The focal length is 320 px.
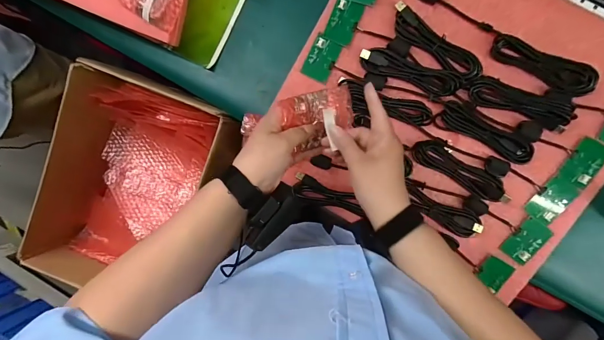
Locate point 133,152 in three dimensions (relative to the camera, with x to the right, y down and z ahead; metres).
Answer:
(-0.364, -0.038, 0.686)

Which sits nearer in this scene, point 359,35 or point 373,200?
point 373,200

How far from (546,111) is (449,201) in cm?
18.7

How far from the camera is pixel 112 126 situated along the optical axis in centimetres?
68.5

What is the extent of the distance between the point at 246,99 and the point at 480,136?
38.5cm

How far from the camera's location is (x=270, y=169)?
0.353 m

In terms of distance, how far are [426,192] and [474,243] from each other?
11.2cm

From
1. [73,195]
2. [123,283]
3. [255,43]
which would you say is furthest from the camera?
[73,195]

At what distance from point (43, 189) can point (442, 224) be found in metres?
0.712

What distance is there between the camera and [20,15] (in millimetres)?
643

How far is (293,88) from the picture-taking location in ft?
1.702

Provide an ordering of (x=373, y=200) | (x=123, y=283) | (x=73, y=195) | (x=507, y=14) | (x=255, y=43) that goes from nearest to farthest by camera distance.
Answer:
1. (x=123, y=283)
2. (x=373, y=200)
3. (x=507, y=14)
4. (x=255, y=43)
5. (x=73, y=195)

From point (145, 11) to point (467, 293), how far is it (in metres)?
0.557

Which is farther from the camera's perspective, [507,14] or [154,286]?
[507,14]

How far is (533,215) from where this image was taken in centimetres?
48.8

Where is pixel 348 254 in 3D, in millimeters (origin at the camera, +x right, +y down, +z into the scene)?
(45, 81, 305)

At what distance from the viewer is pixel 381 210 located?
338 millimetres

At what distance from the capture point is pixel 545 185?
480 mm

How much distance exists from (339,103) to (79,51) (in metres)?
0.592

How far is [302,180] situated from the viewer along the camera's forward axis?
53.4 cm

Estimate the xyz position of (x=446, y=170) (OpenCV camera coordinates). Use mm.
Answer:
(227, 0, 499)

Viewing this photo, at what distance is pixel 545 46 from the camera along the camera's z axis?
0.451 metres

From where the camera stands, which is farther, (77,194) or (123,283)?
(77,194)
